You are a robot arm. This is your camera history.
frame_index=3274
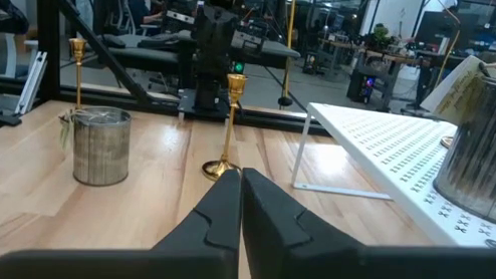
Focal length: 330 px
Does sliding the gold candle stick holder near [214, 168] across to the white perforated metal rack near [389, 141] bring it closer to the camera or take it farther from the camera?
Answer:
closer
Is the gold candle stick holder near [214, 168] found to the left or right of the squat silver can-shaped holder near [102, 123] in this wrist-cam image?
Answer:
right
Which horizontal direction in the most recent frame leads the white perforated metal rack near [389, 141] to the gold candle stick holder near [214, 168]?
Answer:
left
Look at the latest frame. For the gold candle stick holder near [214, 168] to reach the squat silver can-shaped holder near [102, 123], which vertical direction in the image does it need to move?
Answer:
up
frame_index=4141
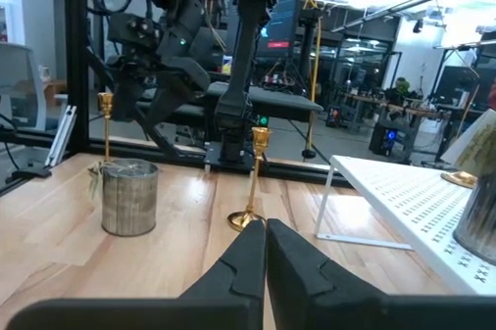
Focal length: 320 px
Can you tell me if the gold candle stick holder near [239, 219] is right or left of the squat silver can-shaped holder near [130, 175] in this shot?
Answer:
right
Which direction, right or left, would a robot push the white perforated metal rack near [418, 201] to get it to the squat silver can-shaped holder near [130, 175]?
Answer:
left
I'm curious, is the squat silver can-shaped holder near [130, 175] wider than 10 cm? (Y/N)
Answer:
N
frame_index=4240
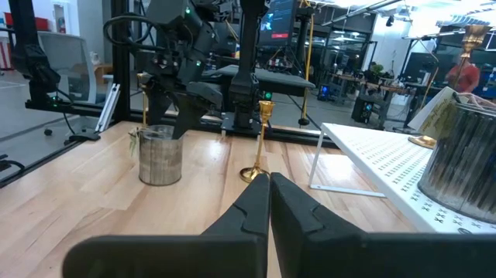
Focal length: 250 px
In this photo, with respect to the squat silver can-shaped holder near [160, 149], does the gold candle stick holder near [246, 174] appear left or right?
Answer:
right
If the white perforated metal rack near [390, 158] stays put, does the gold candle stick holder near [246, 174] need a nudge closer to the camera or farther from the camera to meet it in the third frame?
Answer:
closer
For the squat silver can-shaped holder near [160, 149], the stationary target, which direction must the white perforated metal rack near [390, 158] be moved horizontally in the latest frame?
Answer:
left
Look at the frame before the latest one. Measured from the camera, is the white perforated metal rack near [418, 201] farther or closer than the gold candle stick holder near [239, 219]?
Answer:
closer
